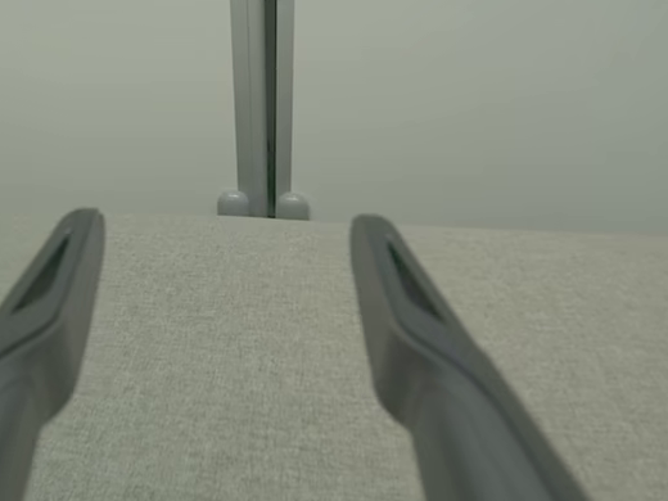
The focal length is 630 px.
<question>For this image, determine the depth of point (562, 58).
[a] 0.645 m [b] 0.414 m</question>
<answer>a</answer>
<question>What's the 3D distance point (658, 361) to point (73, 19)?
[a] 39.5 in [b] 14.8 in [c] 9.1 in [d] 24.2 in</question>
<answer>d</answer>
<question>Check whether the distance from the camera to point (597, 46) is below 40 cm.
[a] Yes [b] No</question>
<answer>b</answer>
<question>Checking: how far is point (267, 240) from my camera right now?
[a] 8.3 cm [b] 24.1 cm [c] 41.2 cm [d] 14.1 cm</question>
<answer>c</answer>
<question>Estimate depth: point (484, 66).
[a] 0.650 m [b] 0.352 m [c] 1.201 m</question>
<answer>a</answer>
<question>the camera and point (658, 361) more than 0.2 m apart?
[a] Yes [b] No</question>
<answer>a</answer>
